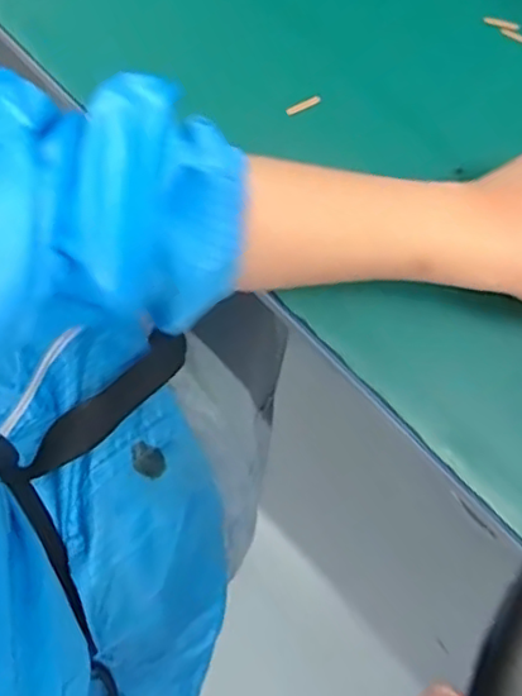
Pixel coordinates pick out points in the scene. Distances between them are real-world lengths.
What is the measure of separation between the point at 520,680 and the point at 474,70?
0.30 metres

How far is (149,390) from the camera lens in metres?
0.45

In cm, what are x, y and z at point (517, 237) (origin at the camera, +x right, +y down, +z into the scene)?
(10.5, -4.9, 30.6)

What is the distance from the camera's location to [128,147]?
247mm

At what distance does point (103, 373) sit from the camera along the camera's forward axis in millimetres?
450

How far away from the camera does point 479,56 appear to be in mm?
399

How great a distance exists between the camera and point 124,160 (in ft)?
0.81

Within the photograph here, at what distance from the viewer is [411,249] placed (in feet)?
0.97

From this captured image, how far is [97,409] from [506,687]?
245mm

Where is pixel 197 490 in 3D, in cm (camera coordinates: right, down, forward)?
(-4.3, 8.3, 47.6)

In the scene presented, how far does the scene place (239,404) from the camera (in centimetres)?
55.8

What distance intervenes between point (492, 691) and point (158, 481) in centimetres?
25.0

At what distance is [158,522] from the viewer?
0.43m

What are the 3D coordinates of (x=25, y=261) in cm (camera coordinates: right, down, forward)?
(-8.4, -3.1, 24.1)

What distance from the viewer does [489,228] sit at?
0.30 m
